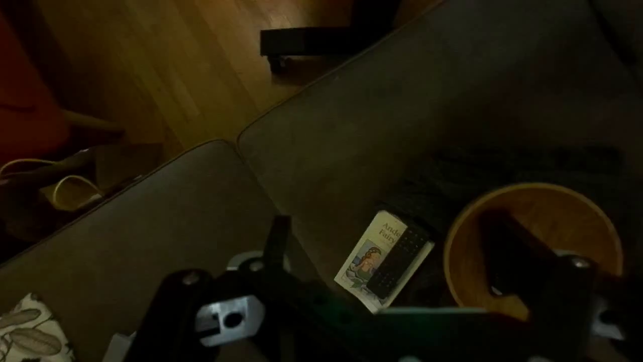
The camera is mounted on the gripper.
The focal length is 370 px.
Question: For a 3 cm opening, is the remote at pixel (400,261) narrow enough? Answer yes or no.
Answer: No

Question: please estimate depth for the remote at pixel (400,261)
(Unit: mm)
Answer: 724

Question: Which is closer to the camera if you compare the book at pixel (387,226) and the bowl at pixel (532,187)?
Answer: bowl

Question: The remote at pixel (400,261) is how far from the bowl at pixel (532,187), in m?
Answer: 0.27

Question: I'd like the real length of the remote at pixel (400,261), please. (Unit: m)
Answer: 0.17

